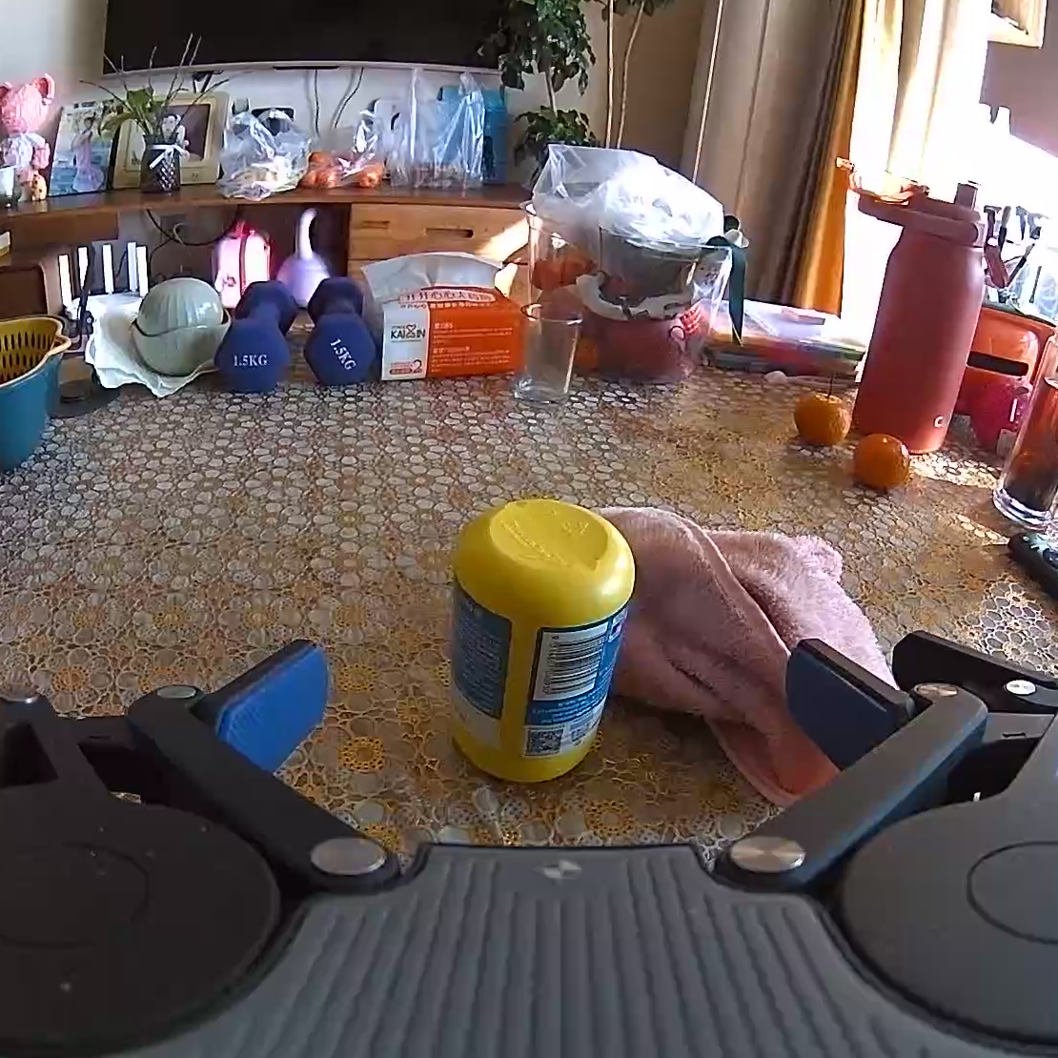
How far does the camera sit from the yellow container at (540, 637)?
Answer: 0.227 m
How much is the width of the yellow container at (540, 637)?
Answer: 0.060 m
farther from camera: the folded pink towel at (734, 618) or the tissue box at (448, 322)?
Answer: the tissue box
